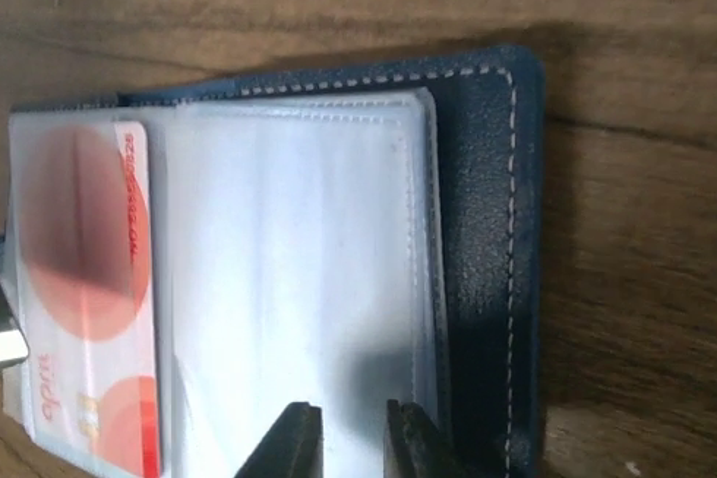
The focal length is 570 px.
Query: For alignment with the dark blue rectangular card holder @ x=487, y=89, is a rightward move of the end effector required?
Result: yes
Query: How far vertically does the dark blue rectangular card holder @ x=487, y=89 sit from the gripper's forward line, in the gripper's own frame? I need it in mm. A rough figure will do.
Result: 55 millimetres up
